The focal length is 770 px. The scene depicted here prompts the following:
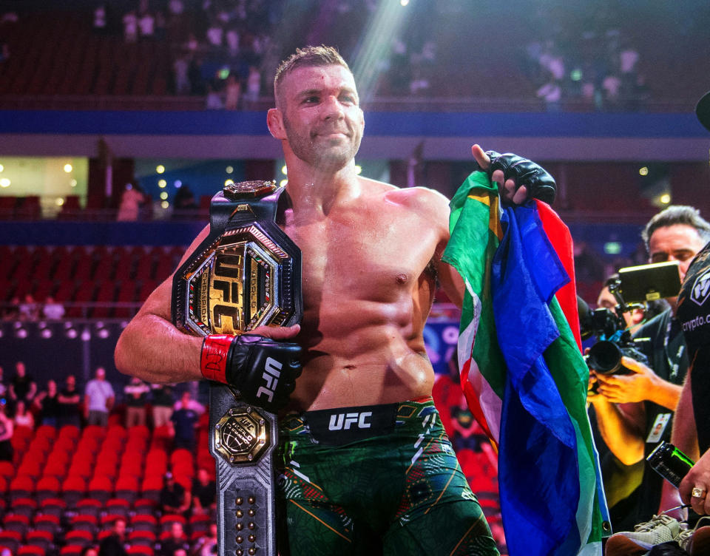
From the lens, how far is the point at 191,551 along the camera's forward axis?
23.0ft

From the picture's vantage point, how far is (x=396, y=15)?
14.4 m

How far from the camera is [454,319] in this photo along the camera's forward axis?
32.3ft

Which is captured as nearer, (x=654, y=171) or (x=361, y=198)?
(x=361, y=198)

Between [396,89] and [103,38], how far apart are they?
6.29m

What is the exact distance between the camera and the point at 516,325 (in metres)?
2.06

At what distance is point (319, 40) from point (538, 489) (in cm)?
1267

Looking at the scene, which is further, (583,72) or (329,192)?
(583,72)

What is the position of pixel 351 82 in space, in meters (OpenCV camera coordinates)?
(-0.01, -0.58, 2.29)

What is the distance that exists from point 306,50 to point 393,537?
1.43 m

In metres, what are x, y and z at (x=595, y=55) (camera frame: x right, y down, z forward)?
(4.44, -4.10, 14.16)

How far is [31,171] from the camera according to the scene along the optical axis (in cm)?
1631

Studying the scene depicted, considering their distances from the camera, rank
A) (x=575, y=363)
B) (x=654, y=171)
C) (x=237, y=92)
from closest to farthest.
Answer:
(x=575, y=363)
(x=237, y=92)
(x=654, y=171)

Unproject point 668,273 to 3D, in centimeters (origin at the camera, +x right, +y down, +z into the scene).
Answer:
(128, -2, 312)

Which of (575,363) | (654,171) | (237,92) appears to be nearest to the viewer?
(575,363)

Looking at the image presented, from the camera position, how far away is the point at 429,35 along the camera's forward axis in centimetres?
1473

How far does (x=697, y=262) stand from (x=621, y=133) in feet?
38.4

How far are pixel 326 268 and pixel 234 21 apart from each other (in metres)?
14.1

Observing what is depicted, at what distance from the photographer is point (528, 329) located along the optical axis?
2037 millimetres

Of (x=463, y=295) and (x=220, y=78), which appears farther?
(x=220, y=78)

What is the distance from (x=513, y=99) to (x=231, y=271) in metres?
12.2

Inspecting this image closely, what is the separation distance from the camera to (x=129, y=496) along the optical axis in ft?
25.7

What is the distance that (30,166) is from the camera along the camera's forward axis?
16312 millimetres
